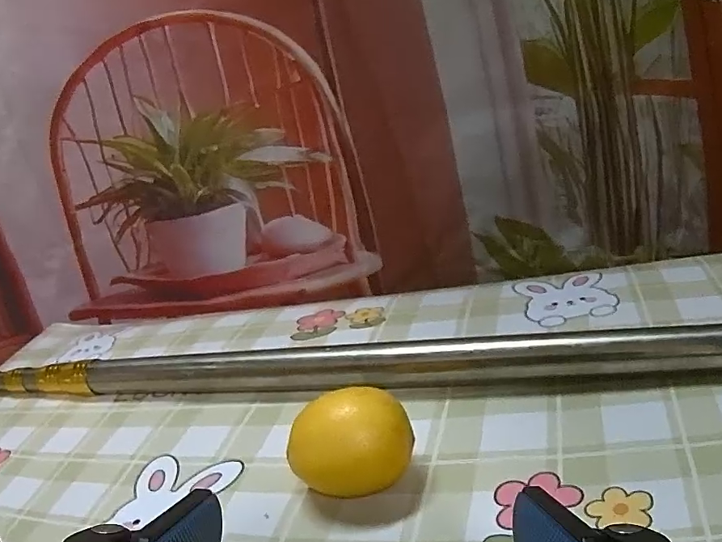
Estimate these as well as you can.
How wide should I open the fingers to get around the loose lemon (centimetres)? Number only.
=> 6.3
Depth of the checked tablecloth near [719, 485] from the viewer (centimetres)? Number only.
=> 23.9
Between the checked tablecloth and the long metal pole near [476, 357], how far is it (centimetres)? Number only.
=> 15.7
